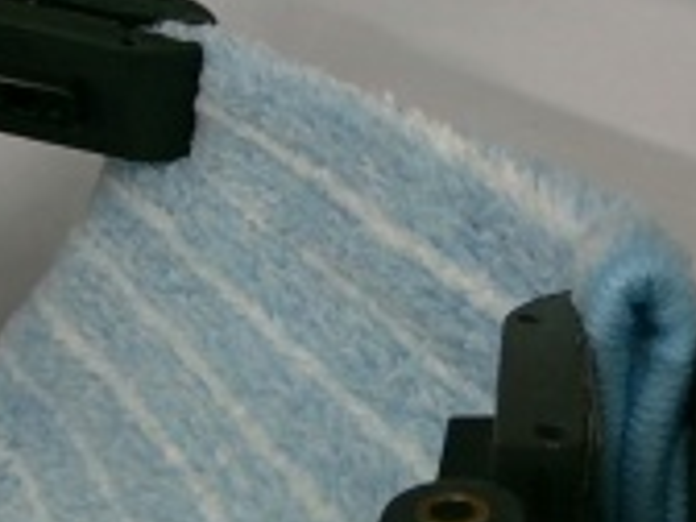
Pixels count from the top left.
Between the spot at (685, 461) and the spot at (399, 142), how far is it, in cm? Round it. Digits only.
8
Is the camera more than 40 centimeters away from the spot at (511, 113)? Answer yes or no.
no
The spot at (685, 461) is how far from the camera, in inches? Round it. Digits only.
3
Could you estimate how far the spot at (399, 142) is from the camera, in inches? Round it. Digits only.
6
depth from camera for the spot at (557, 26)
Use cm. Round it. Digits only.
19
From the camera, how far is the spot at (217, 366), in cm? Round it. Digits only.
18
